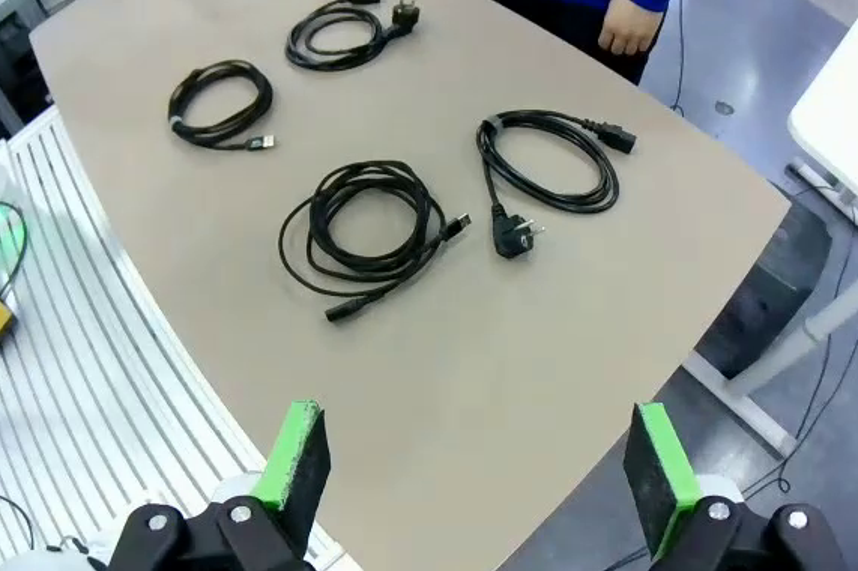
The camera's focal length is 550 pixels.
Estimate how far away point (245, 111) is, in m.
0.594
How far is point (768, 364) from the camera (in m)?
1.116
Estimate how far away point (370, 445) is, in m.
0.436
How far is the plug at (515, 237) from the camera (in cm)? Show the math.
Real size ≈ 4.2 cm
Endpoints: (493, 226), (532, 246)
Size in pixels = √((532 − 493)² + (246 − 226)²) = 44 px
Depth = focal length × real size ÷ size in pixels = 550 × 4.2 ÷ 44 = 52.5 cm
